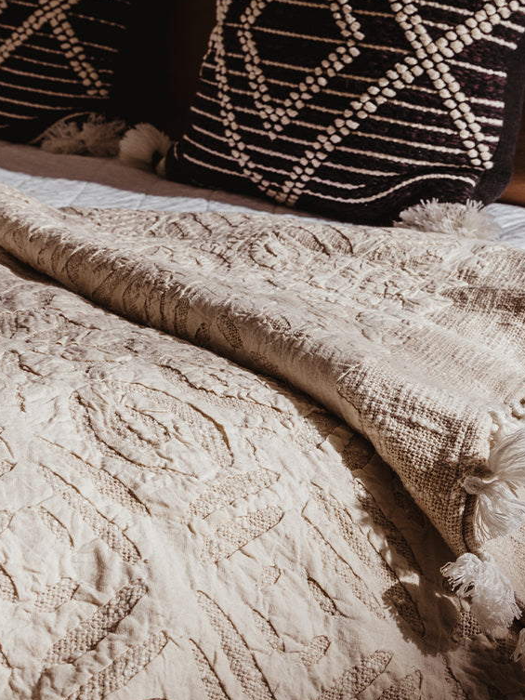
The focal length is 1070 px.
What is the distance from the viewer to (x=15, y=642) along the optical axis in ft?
1.73

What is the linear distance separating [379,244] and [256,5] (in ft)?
1.28

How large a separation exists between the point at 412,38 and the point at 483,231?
0.21 meters

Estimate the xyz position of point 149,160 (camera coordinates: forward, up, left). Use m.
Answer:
(1.35, 0.24, 0.15)

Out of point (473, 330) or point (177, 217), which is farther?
point (177, 217)

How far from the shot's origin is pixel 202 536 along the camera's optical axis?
22.8 inches

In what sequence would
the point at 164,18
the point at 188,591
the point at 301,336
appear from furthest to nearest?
the point at 164,18
the point at 301,336
the point at 188,591

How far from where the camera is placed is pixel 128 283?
80 cm

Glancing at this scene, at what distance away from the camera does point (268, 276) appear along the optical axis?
2.78 feet

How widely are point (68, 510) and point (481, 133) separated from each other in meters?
0.68

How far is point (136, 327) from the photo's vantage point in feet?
2.56

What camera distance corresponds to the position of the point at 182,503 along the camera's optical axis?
23.2 inches

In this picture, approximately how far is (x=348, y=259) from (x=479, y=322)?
0.15 m

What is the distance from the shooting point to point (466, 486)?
58cm

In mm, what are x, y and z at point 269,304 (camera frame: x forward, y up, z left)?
(738, 32, -4)

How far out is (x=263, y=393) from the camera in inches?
26.3

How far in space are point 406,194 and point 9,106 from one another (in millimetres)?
610

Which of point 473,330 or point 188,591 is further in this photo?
point 473,330

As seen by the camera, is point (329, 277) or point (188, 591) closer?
point (188, 591)

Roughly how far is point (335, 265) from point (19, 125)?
2.33 ft

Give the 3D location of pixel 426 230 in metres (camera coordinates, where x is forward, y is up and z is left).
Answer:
(1.07, 0.12, -0.17)

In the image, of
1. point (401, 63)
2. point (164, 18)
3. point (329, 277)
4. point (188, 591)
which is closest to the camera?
point (188, 591)

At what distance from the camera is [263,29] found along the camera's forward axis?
3.72 ft
